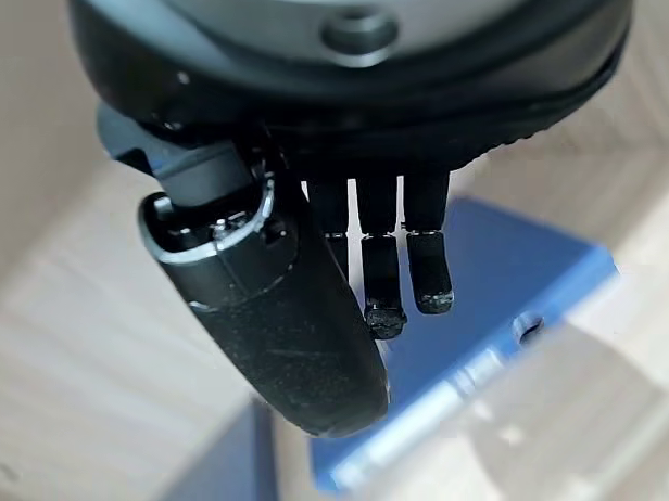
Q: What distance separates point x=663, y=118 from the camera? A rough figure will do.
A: 25 cm.
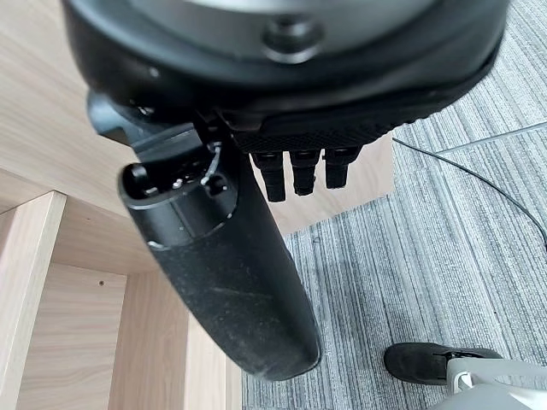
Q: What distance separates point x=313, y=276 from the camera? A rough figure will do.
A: 62 cm.
